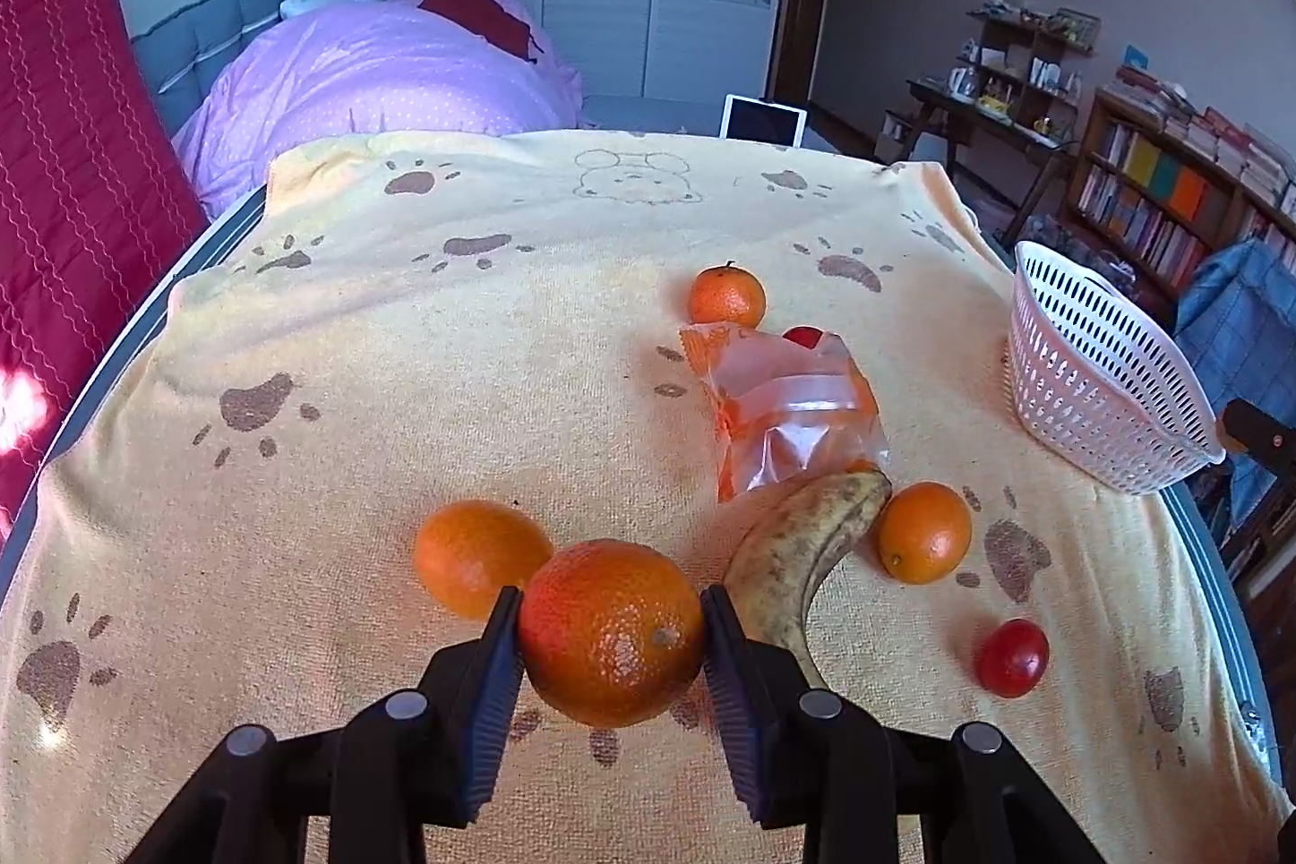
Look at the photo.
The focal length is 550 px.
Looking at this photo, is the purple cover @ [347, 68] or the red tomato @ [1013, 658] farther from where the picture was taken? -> the purple cover
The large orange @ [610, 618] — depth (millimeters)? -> roughly 96 mm
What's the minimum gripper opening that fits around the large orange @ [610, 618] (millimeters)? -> roughly 35 mm
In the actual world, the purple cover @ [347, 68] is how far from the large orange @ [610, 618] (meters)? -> roughly 1.232 m
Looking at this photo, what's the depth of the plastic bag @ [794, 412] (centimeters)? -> roughly 19.0 cm
